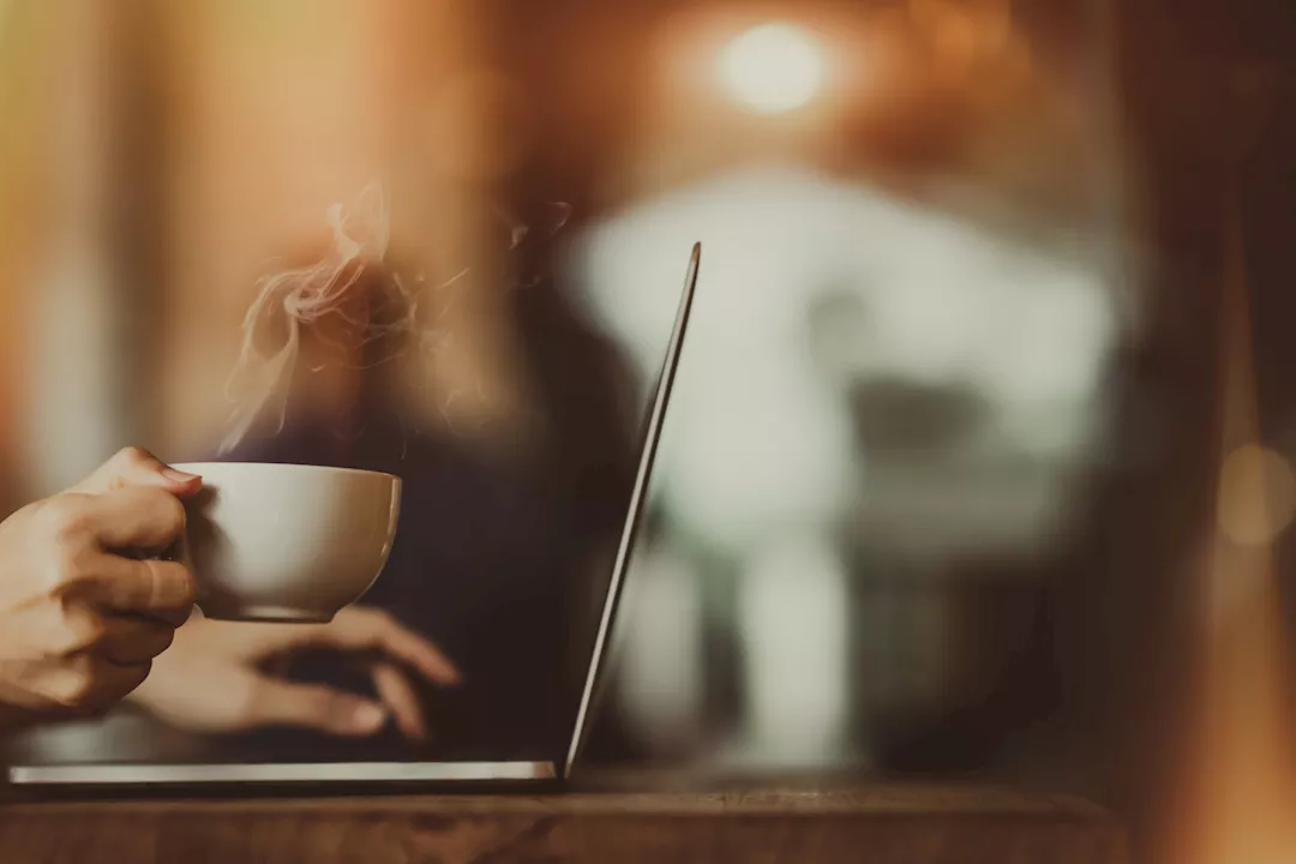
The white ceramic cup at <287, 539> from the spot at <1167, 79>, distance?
It comes to 47.5 cm.
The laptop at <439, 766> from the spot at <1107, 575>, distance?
It comes to 32.1 cm.
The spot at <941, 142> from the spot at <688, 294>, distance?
It comes to 14.2 cm.
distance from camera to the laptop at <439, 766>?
That's 76.6 cm.
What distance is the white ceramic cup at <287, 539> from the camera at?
I'd estimate 68.0 cm.
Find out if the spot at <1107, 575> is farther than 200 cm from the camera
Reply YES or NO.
NO
